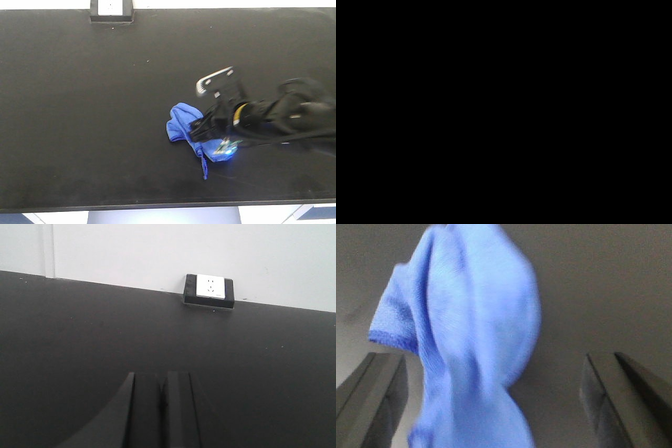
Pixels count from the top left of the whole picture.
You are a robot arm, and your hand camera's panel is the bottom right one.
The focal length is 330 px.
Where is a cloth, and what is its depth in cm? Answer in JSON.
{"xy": [477, 340], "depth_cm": 19.3}
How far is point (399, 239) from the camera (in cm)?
25.9
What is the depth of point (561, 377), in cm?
22.9
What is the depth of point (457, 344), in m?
0.194
